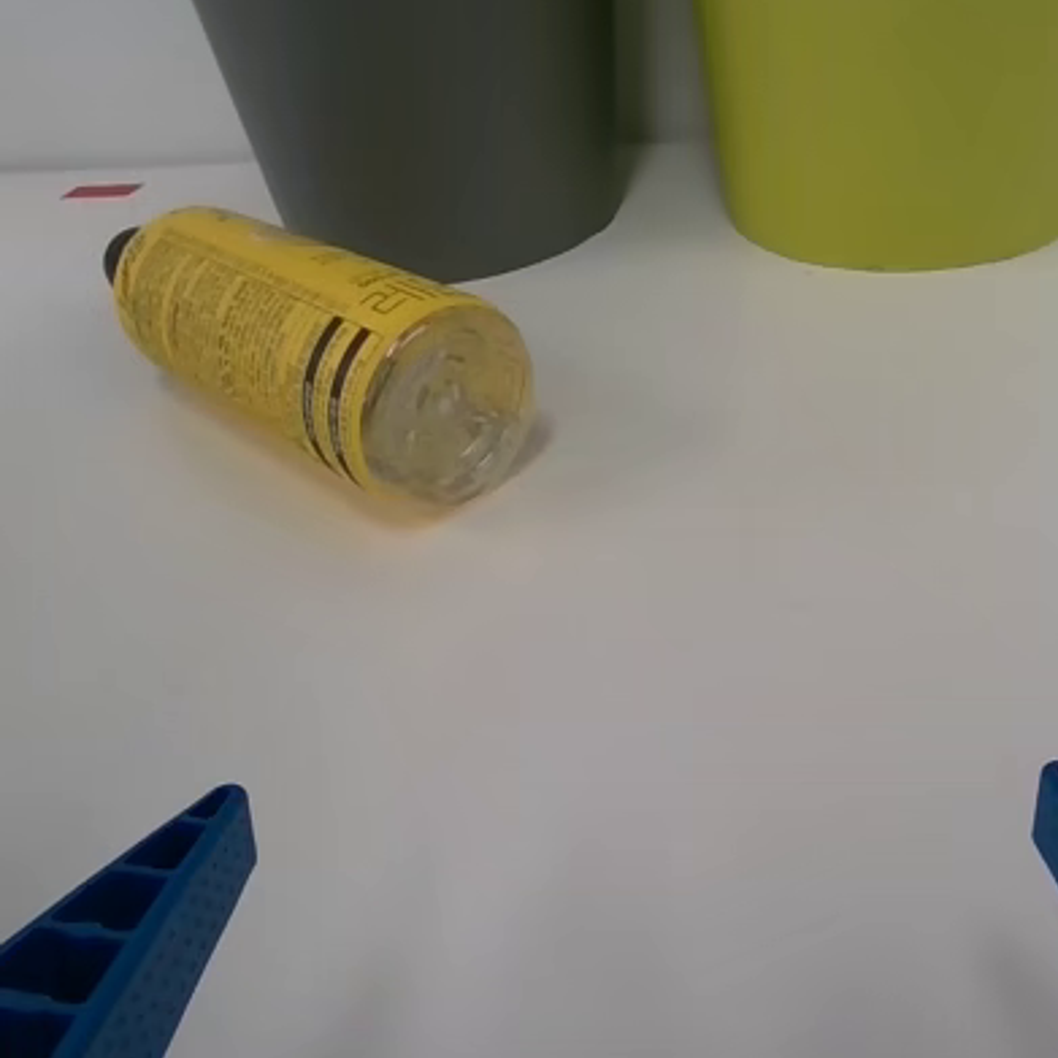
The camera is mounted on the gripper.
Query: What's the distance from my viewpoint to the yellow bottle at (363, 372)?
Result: 0.276 metres.
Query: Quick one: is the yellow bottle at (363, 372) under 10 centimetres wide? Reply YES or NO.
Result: YES.
